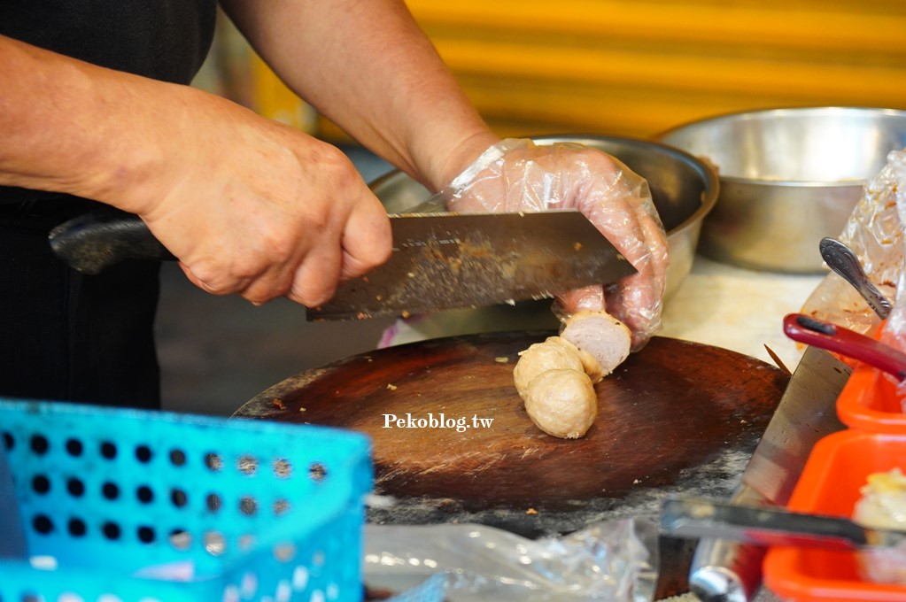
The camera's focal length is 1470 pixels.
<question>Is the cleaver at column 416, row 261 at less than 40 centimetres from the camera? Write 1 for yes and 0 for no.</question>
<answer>0</answer>
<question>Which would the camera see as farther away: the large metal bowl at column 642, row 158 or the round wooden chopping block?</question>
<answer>the large metal bowl</answer>
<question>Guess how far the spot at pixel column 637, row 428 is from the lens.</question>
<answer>approx. 77.3 centimetres</answer>
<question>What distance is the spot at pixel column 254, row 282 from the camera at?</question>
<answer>approx. 72.3 centimetres</answer>
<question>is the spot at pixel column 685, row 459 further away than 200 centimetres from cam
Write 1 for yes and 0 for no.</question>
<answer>0</answer>
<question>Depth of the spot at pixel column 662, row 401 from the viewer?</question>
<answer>approx. 79.5 centimetres</answer>
